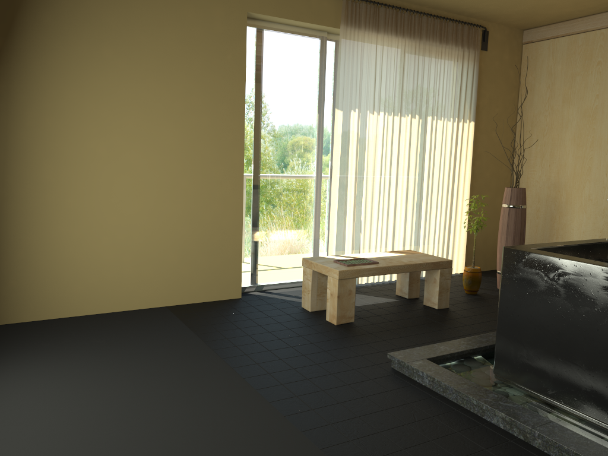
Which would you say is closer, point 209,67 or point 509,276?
point 509,276

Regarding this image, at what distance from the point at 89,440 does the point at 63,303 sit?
180cm

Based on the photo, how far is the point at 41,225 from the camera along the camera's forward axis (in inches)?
142

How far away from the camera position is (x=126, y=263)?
3909 mm

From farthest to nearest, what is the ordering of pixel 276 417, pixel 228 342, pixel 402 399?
pixel 228 342, pixel 402 399, pixel 276 417

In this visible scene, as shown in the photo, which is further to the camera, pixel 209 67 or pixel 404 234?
pixel 404 234

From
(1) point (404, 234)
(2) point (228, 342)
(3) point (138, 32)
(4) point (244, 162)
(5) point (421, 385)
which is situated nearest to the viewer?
(5) point (421, 385)

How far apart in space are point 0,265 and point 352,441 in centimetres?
264

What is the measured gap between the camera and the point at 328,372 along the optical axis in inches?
115

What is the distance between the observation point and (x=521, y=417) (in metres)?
2.32

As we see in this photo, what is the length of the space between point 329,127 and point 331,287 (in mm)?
1729

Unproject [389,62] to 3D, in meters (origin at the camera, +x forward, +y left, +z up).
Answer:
(4.87, -0.79, 1.45)

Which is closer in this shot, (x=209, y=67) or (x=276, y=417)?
(x=276, y=417)

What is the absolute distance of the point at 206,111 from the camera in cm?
408

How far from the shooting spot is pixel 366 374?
2922mm

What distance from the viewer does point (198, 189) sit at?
13.5ft

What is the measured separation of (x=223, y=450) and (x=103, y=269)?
6.99ft

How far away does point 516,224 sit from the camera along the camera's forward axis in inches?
192

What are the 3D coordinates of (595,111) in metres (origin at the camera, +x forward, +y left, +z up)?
(5.10, -2.82, 1.05)

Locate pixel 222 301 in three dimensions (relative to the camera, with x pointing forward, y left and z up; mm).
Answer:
(4277, 663, -666)

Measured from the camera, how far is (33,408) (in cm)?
241

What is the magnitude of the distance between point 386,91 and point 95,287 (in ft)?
9.90

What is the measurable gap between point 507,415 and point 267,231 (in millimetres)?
2741
